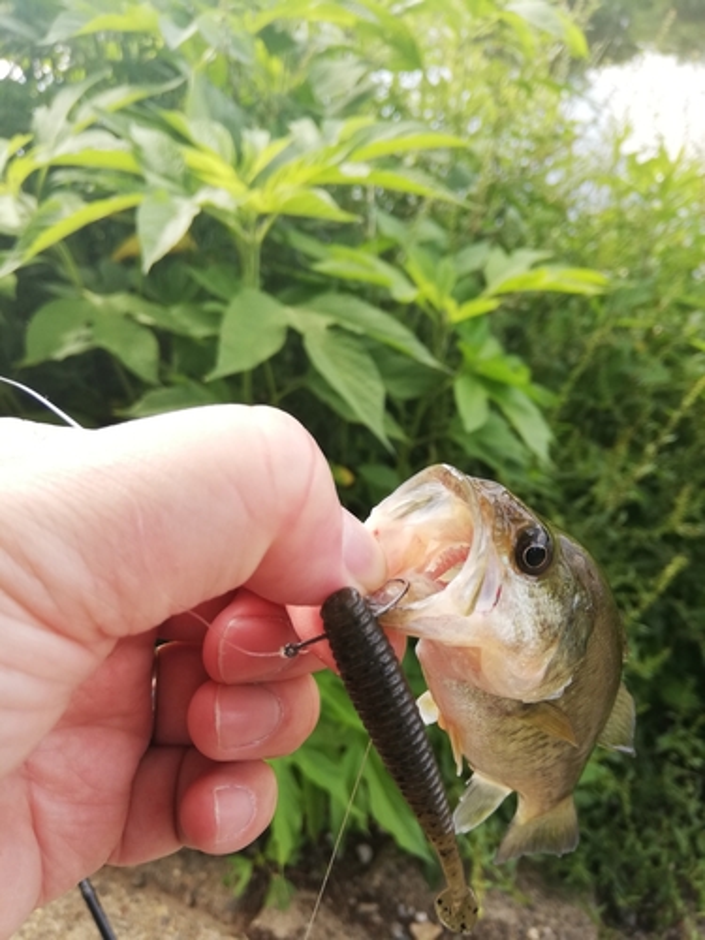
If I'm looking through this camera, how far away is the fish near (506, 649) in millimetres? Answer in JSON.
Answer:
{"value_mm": 250}
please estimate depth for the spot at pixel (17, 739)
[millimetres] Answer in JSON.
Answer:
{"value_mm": 249}
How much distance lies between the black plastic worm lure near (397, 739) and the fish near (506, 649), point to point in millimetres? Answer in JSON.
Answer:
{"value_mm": 32}
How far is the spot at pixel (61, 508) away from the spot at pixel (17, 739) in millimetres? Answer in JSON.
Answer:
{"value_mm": 56}
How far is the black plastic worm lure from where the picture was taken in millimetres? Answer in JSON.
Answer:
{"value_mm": 237}
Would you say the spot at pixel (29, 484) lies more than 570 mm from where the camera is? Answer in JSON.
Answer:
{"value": false}
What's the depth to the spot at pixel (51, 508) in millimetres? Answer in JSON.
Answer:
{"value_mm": 227}
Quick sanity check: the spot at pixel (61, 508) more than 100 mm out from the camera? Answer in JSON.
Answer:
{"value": true}
